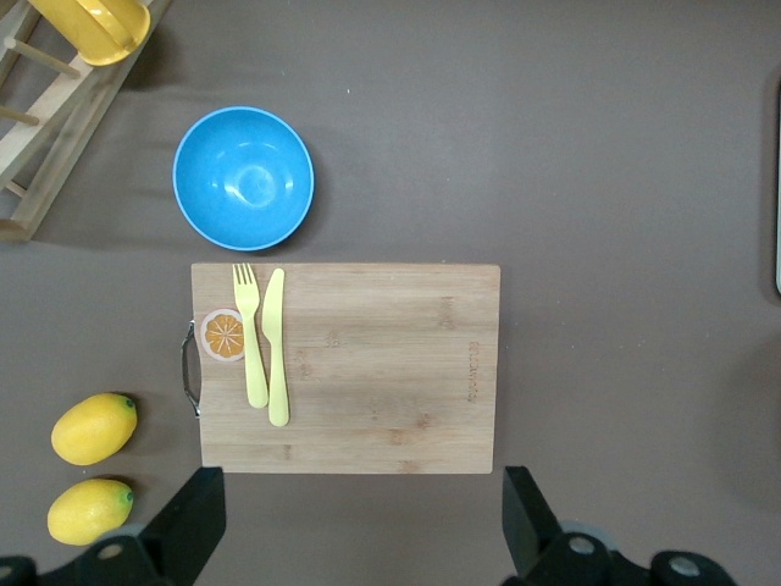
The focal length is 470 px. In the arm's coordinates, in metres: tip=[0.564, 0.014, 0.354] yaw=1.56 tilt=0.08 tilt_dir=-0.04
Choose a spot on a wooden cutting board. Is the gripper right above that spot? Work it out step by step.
Wooden cutting board: at (392, 342)
Where the gripper would land: (385, 301)
Offset right in the picture ~ 0.006 m
Offset up in the picture ~ -0.044 m
Picture right, in the arm's axes = (cos(yaw), sin(yaw)) = (cos(1.56), sin(1.56)) = (0.011, 1.000)
Picture up, in the arm's axes = (-sin(yaw), cos(yaw)) = (-1.000, 0.011)
Move = offset right * picture right + offset up * picture up = 0.006 * (0.011, 1.000) + (-0.044) * (-1.000, 0.011) = (0.044, 0.006) m
New position = tip + move = (0.564, 0.014) + (0.044, 0.006) = (0.608, 0.020) m
Length of the move = sqrt(0.044**2 + 0.006**2) = 0.044 m
Lined up (within 0.02 m)? 0.044 >= 0.02, so no
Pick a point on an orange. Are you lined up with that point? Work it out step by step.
Orange: at (221, 326)
Where the gripper would land: (385, 301)
Offset right in the picture ~ -0.175 m
Offset up in the picture ~ -0.023 m
Picture right, in the arm's axes = (cos(yaw), sin(yaw)) = (cos(1.56), sin(1.56)) = (0.011, 1.000)
Picture up, in the arm's axes = (-sin(yaw), cos(yaw)) = (-1.000, 0.011)
Move = offset right * picture right + offset up * picture up = -0.175 * (0.011, 1.000) + (-0.023) * (-1.000, 0.011) = (0.021, -0.175) m
New position = tip + move = (0.564, 0.014) + (0.021, -0.175) = (0.585, -0.161) m
Length of the move = sqrt(0.021**2 + (-0.175)**2) = 0.176 m
Lined up (within 0.02 m)? 0.176 >= 0.02, so no
